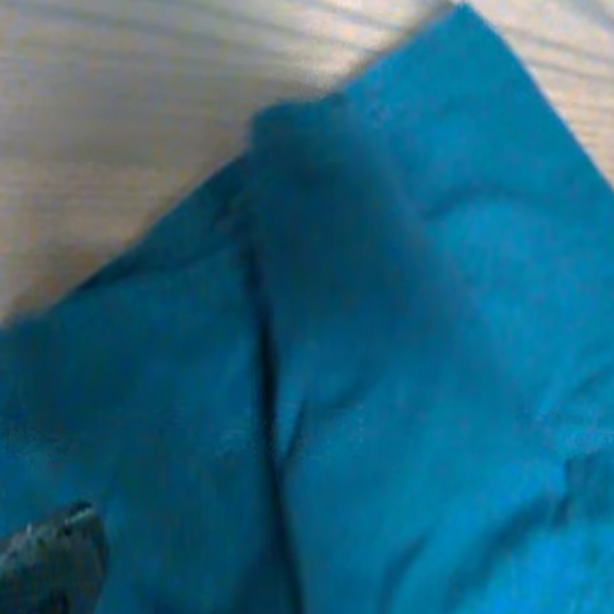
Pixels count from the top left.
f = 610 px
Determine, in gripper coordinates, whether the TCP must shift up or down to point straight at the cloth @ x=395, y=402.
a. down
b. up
a.
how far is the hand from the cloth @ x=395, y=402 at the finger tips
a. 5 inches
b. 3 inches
a.
